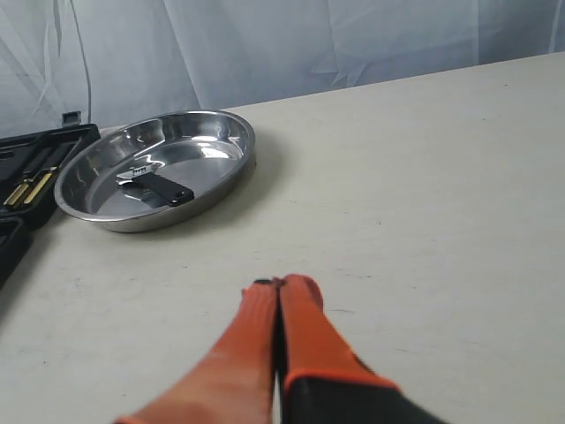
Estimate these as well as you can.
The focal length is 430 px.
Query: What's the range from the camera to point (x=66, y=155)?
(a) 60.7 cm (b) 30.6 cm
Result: a
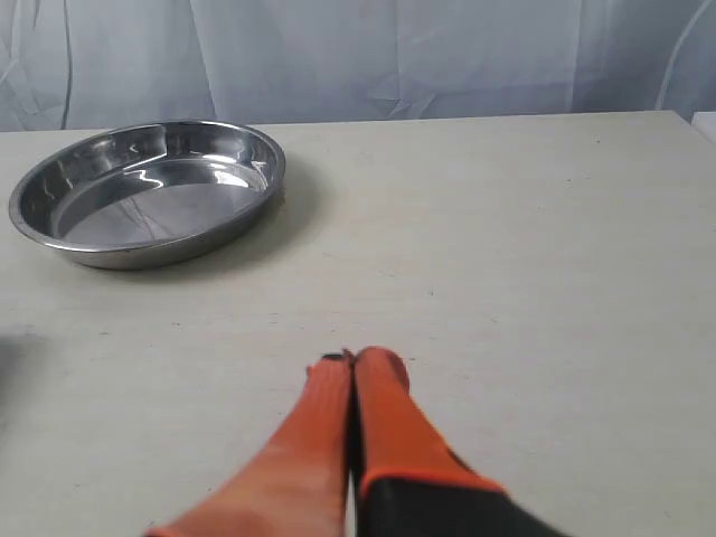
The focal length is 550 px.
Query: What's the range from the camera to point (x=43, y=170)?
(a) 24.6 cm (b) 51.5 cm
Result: b
